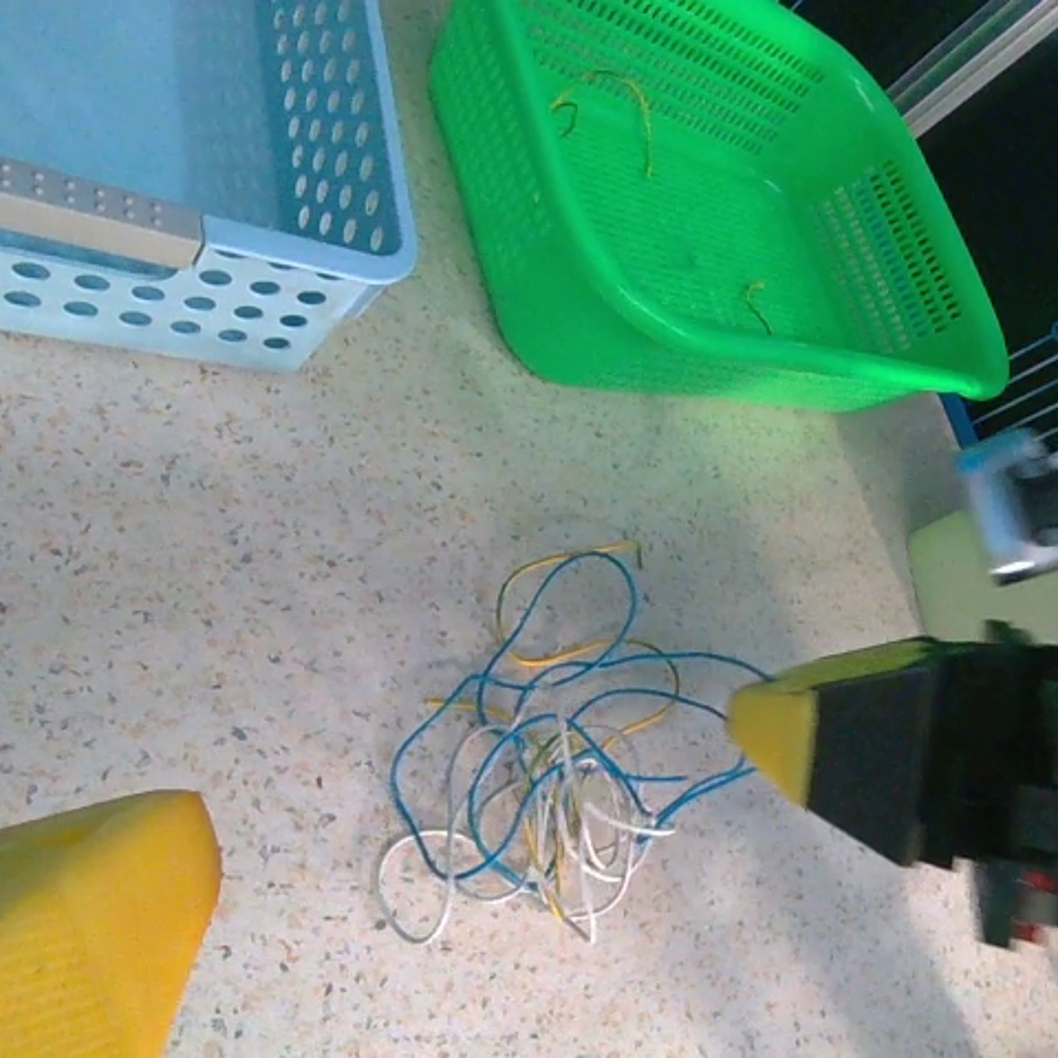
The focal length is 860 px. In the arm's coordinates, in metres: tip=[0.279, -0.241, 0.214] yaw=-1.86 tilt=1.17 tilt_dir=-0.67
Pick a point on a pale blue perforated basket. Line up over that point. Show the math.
Pale blue perforated basket: pixel (157, 175)
Spot straight below the gripper: (141, 956)
Offset right in the picture ≈ -0.070 m
Offset up in the picture ≈ 0.254 m
Picture right, in the arm's axes = (cos(yaw), sin(yaw)) = (cos(-1.86), sin(-1.86)) = (-0.285, -0.958)
Picture up, in the arm's axes = (-sin(yaw), cos(yaw)) = (0.958, -0.285)
Move = offset right · picture right + offset up · picture up = -0.070 · (-0.285, -0.958) + 0.254 · (0.958, -0.285) = (0.263, -0.005) m
Target = tip + move = (0.279, -0.241) + (0.263, -0.005) = (0.542, -0.246) m
Distance to move = √(0.263² + (-0.005)²) = 0.263 m
Already lined up (within 0.02 m)? 0.263 ≥ 0.02, so no
